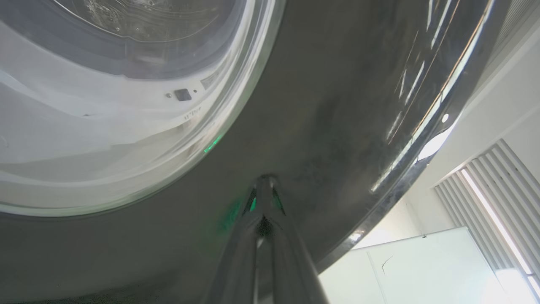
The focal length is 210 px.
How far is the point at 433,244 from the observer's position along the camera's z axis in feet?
3.93

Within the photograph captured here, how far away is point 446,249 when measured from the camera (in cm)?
118.4

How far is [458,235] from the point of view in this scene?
4.016ft
